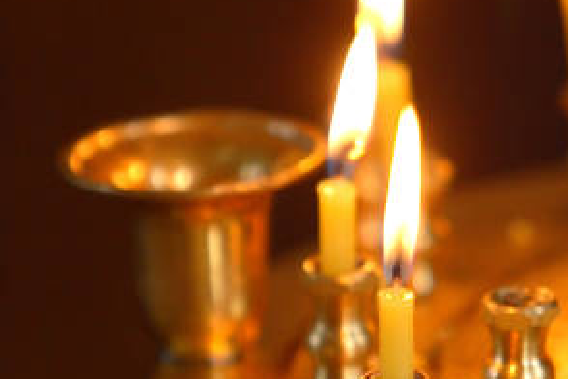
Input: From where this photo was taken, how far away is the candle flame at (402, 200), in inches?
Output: about 16.0in
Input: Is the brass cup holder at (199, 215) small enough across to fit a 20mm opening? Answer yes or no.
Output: no
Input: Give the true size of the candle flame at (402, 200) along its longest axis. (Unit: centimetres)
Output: about 2.5cm
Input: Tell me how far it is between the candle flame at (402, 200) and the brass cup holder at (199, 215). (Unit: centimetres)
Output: about 6.1cm
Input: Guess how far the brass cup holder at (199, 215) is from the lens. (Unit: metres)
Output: about 0.458m
